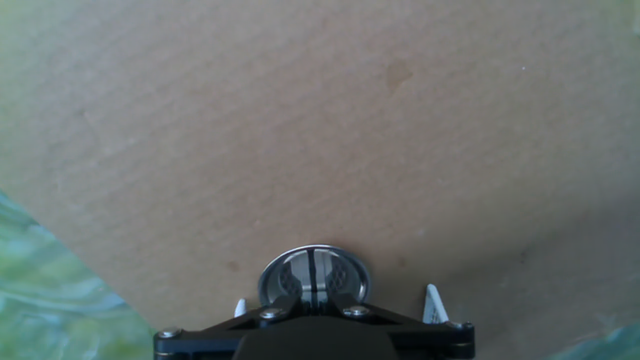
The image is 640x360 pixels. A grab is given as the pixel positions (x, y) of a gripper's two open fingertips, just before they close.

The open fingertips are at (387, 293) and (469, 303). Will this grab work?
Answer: Yes

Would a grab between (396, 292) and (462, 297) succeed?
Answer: Yes

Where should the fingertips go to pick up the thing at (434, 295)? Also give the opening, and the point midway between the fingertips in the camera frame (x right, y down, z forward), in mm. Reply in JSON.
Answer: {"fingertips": [[407, 297], [450, 299]], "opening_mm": 27, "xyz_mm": [62, 72, 266]}

